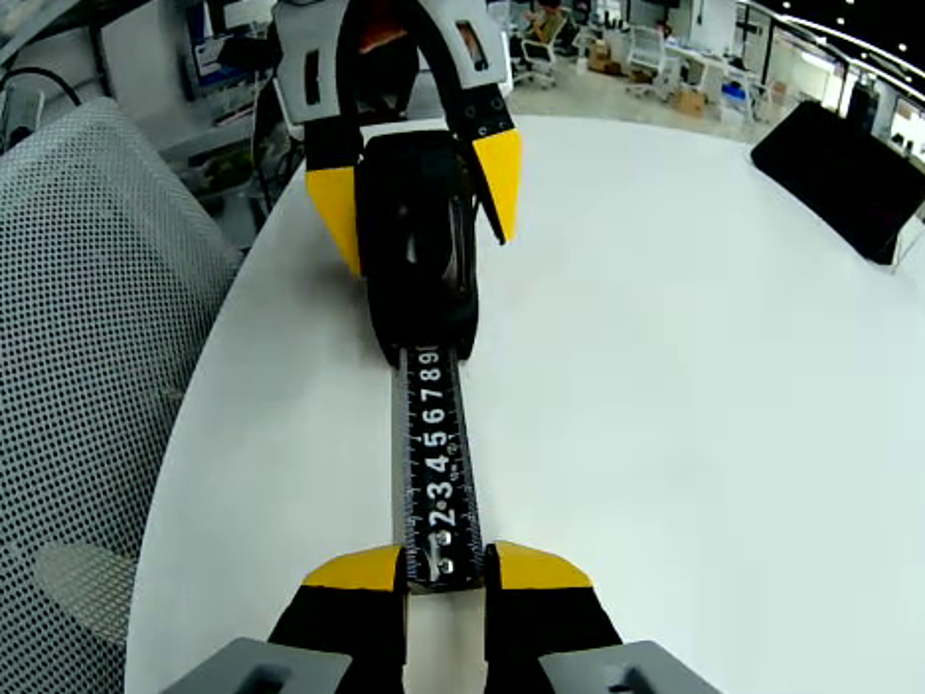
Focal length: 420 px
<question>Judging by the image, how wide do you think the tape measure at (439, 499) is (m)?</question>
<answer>Best guess: 0.023 meters.</answer>
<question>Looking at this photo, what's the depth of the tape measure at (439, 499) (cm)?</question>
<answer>Around 12.9 centimeters.</answer>
